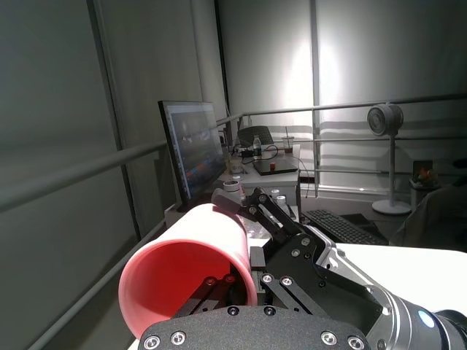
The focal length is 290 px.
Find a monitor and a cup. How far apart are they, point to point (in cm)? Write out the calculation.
Monitor: at (190, 127), depth ≈ 110.9 cm
Cup: at (205, 242), depth ≈ 11.3 cm
Gap across the image ≈ 25.6 cm
Depth gap = 110.9 - 11.3 = 99.6 cm
Total distance = √(gap across the image² + depth gap²) = √(25.6² + 99.6²) = 102.8 cm
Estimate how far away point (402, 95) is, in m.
2.572
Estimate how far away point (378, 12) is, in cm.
245.2
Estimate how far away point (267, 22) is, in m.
2.813
